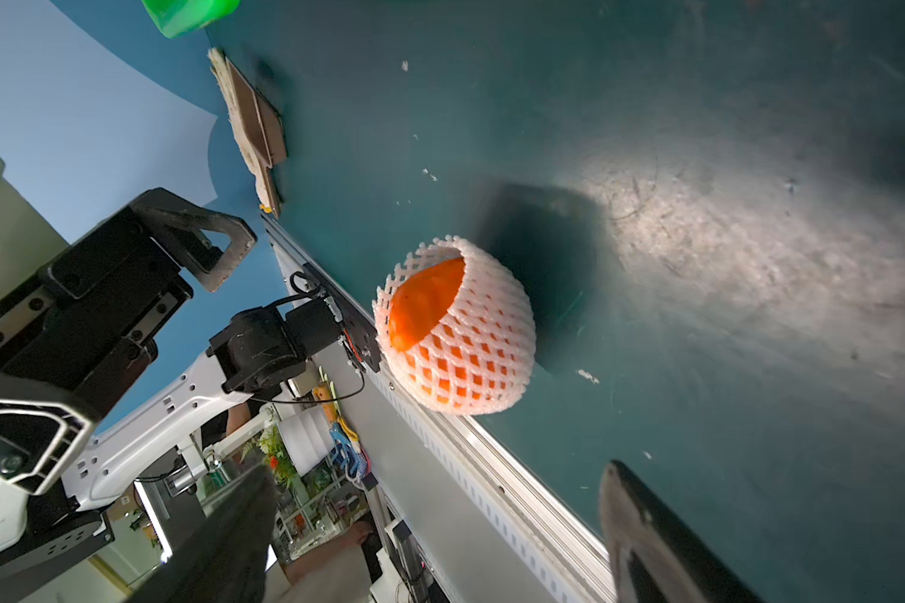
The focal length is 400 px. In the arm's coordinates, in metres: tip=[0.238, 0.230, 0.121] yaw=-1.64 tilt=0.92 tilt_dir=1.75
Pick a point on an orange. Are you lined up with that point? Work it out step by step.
Orange: at (421, 302)
Going straight down, the gripper lands at: (679, 283)
Offset right in the image ≈ -0.086 m
Offset up in the image ≈ -0.040 m
Image right, in the arm's axes = (cos(yaw), sin(yaw)) = (cos(-1.64), sin(-1.64)) = (-0.069, -0.998)
Image up, in the arm's axes = (-sin(yaw), cos(yaw)) = (0.998, -0.069)
Move = offset right · image right + offset up · image up = -0.086 · (-0.069, -0.998) + (-0.040) · (0.998, -0.069) = (-0.034, 0.089) m
New position = tip + move = (0.238, 0.230) + (-0.034, 0.089) = (0.204, 0.319) m
Length of the move = √((-0.034)² + 0.089²) = 0.095 m
Lined up (within 0.02 m)? 0.095 ≥ 0.02, so no
